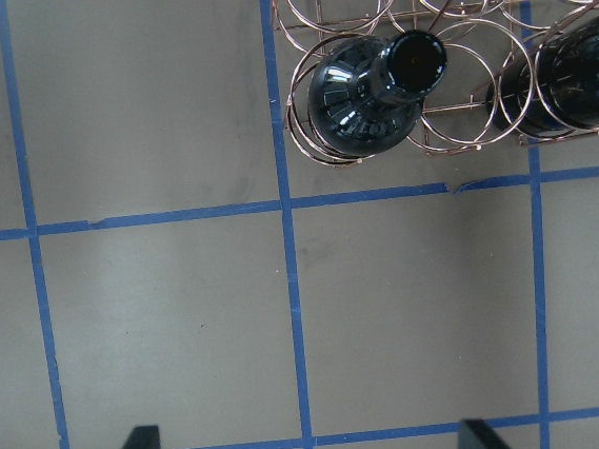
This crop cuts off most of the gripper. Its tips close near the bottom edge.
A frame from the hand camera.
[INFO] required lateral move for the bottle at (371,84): Right.
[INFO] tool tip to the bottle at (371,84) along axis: 102 millimetres.
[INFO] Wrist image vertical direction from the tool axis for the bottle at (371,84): Up.
